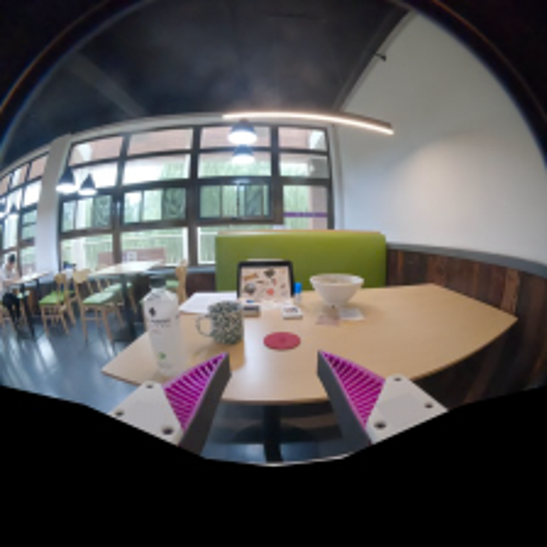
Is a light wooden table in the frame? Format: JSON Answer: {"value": true}
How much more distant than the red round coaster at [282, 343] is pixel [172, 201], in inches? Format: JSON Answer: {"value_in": 99.0}
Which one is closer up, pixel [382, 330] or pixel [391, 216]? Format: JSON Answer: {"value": "pixel [382, 330]"}
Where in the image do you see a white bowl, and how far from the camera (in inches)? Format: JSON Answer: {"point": [338, 291], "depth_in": 27.2}
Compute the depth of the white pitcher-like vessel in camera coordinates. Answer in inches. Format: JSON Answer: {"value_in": 12.8}
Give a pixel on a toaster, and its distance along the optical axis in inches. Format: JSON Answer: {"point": null, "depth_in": null}
